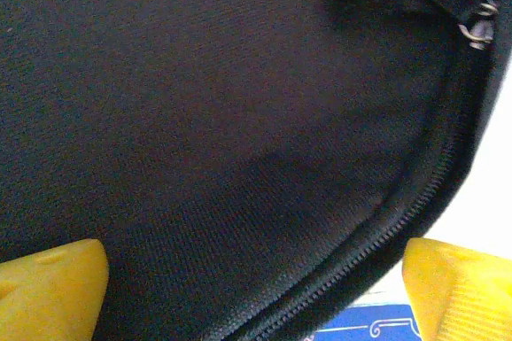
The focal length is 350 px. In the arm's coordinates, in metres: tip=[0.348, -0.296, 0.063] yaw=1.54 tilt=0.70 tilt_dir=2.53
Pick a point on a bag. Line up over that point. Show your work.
Bag: at (201, 150)
Going straight down, the gripper lands at: (254, 257)
Offset right in the picture ≈ -0.004 m
Offset up in the picture ≈ 0.032 m
Picture right, in the arm's axes = (cos(yaw), sin(yaw)) = (cos(1.54), sin(1.54)) = (0.031, 1.000)
Picture up, in the arm's axes = (-sin(yaw), cos(yaw)) = (-1.000, 0.031)
Move = offset right × picture right + offset up × picture up = -0.004 × (0.031, 1.000) + 0.032 × (-1.000, 0.031) = (-0.032, -0.003) m
Target = tip + move = (0.348, -0.296) + (-0.032, -0.003) = (0.316, -0.299) m
Distance to move = √((-0.032)² + (-0.003)²) = 0.032 m
Lined up to begin with (within 0.02 m)? 0.032 ≥ 0.02, so no
